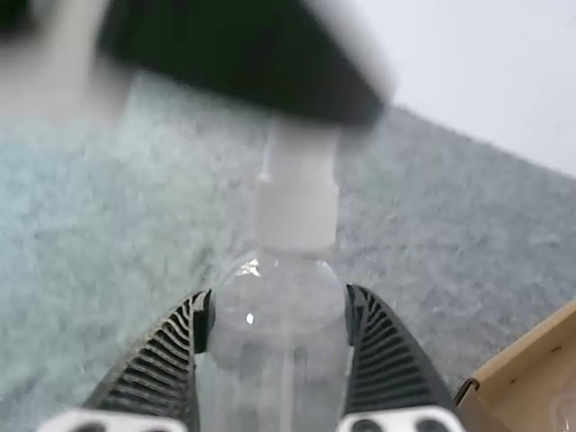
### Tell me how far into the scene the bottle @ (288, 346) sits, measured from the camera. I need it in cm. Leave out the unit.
12.2

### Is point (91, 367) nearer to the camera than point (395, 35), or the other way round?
point (91, 367)

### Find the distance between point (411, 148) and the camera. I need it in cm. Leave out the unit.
39.4

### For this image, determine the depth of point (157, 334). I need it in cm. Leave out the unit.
10.0

